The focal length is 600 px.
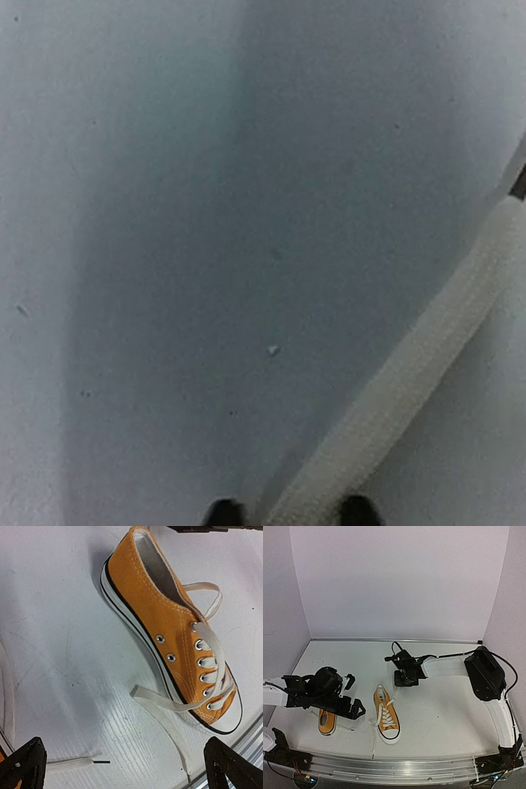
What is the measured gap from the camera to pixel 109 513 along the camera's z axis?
0.344 feet

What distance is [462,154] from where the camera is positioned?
10.0 cm

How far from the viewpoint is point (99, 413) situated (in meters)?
0.106

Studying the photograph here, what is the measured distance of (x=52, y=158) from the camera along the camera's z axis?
11.2 cm

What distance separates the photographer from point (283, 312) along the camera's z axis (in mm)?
103

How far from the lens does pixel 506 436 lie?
0.095m

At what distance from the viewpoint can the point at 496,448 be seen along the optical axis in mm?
95

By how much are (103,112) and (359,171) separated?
0.165 feet

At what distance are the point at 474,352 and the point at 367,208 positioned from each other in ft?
0.102

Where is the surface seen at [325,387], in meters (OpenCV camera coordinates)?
(0.010, 0.021, 0.101)

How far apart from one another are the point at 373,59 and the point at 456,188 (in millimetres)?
28

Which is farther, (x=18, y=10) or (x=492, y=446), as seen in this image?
(x=18, y=10)

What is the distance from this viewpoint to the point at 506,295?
0.097 meters

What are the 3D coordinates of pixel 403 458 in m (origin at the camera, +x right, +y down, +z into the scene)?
(0.024, 0.034, 0.098)

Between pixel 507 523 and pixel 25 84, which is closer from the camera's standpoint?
pixel 507 523

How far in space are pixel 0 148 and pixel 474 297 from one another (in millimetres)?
96

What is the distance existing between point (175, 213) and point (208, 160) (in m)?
0.011

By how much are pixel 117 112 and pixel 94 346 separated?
0.044 m

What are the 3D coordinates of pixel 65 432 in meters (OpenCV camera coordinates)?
(-0.038, 0.032, 0.107)

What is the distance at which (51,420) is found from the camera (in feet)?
0.354
